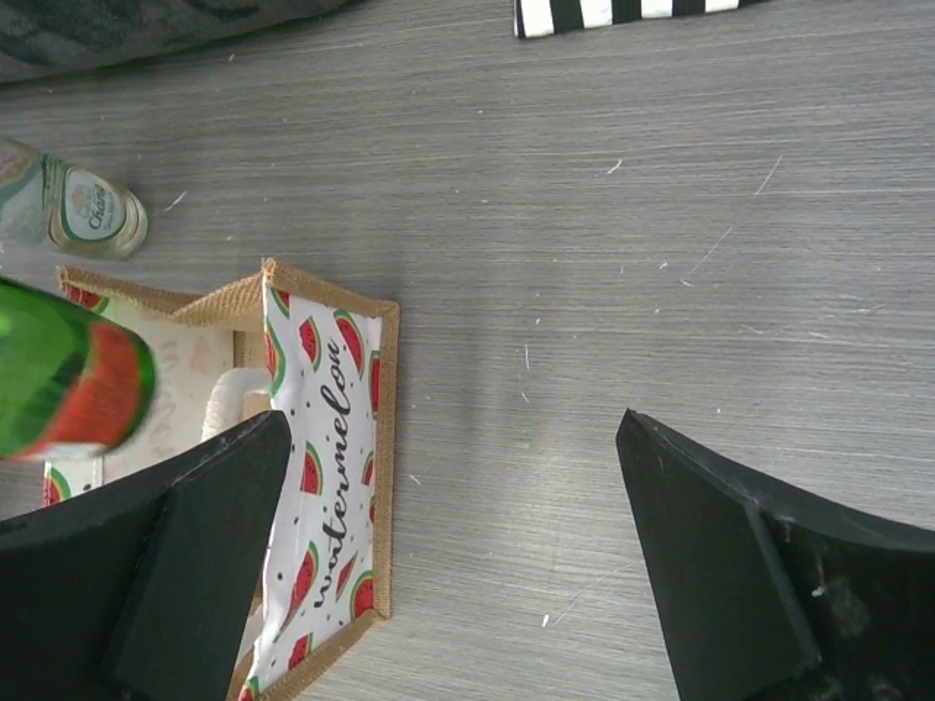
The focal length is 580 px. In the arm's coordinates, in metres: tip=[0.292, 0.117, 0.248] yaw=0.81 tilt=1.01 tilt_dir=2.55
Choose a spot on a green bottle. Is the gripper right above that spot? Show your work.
Green bottle: pixel (76, 371)
Spot straight below the gripper: (549, 423)
Offset right in the image ≈ -0.156 m
Offset up in the image ≈ 0.020 m
Image right, in the arm's axes = (cos(yaw), sin(yaw)) = (cos(0.81), sin(0.81)) = (0.689, 0.724)
Image up, in the arm's axes = (-sin(yaw), cos(yaw)) = (-0.724, 0.689)
Move = offset right × image right + offset up × image up = -0.156 × (0.689, 0.724) + 0.020 × (-0.724, 0.689) = (-0.122, -0.099) m
Goal = tip + move = (0.292, 0.117) + (-0.122, -0.099) = (0.170, 0.018) m
Length of the move = √((-0.122)² + (-0.099)²) = 0.157 m
Lined up (within 0.02 m)? 0.157 ≥ 0.02, so no
